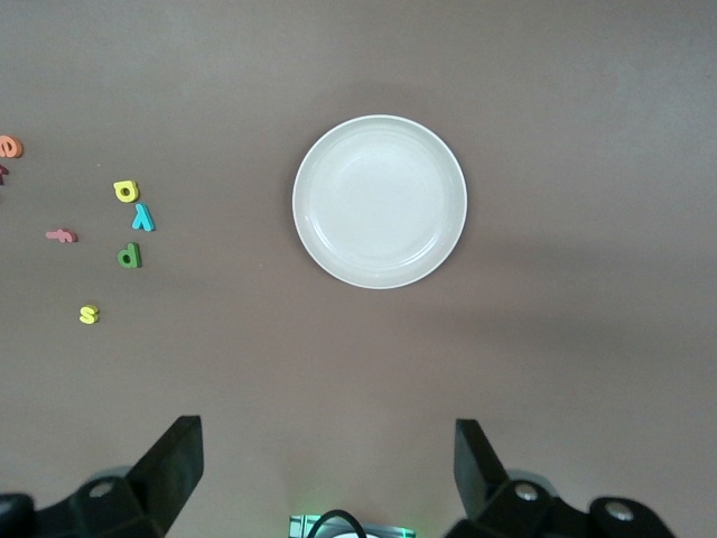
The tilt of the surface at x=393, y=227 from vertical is 90 deg.
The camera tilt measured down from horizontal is 72 deg.
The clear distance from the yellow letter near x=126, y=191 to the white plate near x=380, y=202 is 19.2cm.
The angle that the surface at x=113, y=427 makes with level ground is 0 deg.
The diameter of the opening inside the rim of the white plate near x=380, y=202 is 18.8cm.
